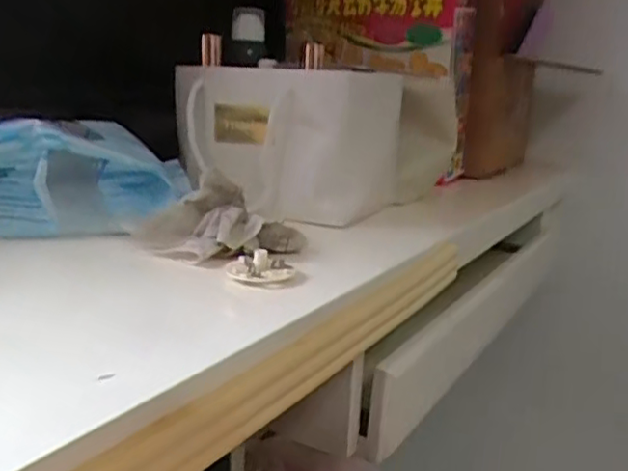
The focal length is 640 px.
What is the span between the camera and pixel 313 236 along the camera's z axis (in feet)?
1.856

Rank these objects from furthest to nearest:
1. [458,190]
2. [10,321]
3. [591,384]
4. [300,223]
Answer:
[591,384], [458,190], [300,223], [10,321]

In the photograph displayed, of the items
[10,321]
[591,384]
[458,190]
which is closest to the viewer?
[10,321]

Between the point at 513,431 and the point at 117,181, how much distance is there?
2.922 ft

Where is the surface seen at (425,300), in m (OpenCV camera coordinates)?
(0.087, 0.051, 0.498)

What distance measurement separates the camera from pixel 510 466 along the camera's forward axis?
3.775 ft

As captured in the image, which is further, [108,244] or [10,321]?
[108,244]

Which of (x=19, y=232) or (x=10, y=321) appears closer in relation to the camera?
(x=10, y=321)

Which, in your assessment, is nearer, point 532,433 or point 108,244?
point 108,244

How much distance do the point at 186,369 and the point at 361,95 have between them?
311 millimetres

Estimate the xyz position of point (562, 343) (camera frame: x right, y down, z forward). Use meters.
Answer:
(0.390, 0.169, 1.003)

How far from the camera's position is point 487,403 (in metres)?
1.126

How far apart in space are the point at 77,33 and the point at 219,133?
235mm

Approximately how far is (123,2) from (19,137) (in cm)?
24.7

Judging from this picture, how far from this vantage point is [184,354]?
393mm

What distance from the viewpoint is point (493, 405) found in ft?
3.686

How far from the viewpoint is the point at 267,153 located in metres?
0.559

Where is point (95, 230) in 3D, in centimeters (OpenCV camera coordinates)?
(-16.8, -0.4, 49.4)

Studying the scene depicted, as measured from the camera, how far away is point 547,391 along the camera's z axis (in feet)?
3.504

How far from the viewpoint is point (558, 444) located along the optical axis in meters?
1.105

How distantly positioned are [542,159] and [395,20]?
15.71 inches

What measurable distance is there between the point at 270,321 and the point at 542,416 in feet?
2.805

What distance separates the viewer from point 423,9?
0.815 m
